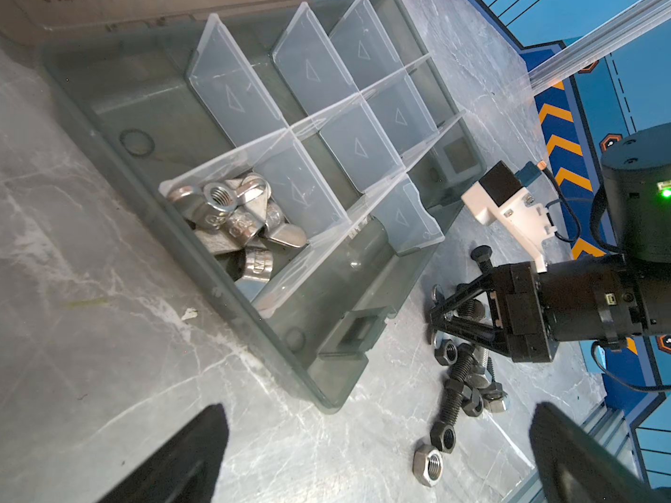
Question: In the direction the gripper is pointing, how far off is the black bolt at (x=482, y=253) (centimeters)? Number only.
Answer: 27.1

Question: how far ahead of the gripper tips is the hex nut at (x=428, y=457) along its axis
In centimeters, please. Number only.
Answer: 9.2

Question: How far is the hex nut at (x=428, y=457) laterally from where the fingertips are (centimeters)? Number only. Use signs: + is right.
Answer: 4.0

Question: Does aligning the hand with the black bolt at (x=482, y=253) involve moving right?
Answer: Yep.

Question: Along the gripper's own up/down axis, how far is the hex nut at (x=428, y=457) from the gripper's pointing line (centimeters)? Number only. Positive means down.
Answer: 17.0

